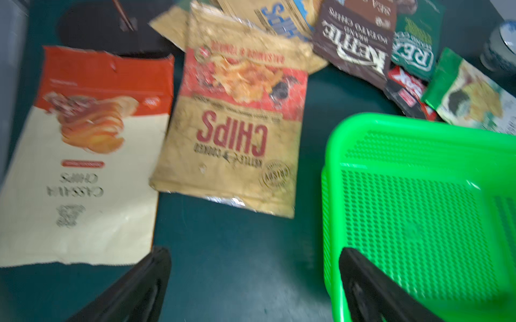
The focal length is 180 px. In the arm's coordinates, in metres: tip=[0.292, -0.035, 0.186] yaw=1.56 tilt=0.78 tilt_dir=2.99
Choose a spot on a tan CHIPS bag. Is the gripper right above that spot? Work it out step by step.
Tan CHIPS bag: at (228, 160)
Where the gripper would land: (238, 232)
Gap right in the picture: about -0.019 m
Gap up in the picture: about 0.097 m
Picture right, in the arm's axes = (cos(yaw), sin(yaw)) = (cos(1.56), sin(1.56)) = (0.011, 1.000)
Picture up, in the arm's axes = (-sin(yaw), cos(yaw)) = (-1.000, 0.011)
Move = gap right * picture right + gap up * picture up = -0.019 * (0.011, 1.000) + 0.097 * (-1.000, 0.011) = (-0.097, -0.018) m
New position = tip + move = (0.292, -0.035) + (-0.097, -0.018) = (0.195, -0.053) m
Length of the move = sqrt((-0.097)^2 + (-0.018)^2) = 0.099 m
Lined up (within 0.02 m)? 0.099 >= 0.02, so no
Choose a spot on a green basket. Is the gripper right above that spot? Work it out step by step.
Green basket: at (420, 180)
Where the gripper would land: (238, 232)
Gap right in the picture: about 0.300 m
Gap up in the picture: about 0.072 m
Picture right, in the arm's axes = (cos(yaw), sin(yaw)) = (cos(1.56), sin(1.56)) = (0.011, 1.000)
Picture up, in the arm's axes = (-sin(yaw), cos(yaw)) = (-1.000, 0.011)
Move = gap right * picture right + gap up * picture up = 0.300 * (0.011, 1.000) + 0.072 * (-1.000, 0.011) = (-0.069, 0.301) m
New position = tip + move = (0.292, -0.035) + (-0.069, 0.301) = (0.223, 0.266) m
Length of the move = sqrt((-0.069)^2 + 0.301^2) = 0.309 m
Lined up (within 0.02 m)? 0.309 >= 0.02, so no
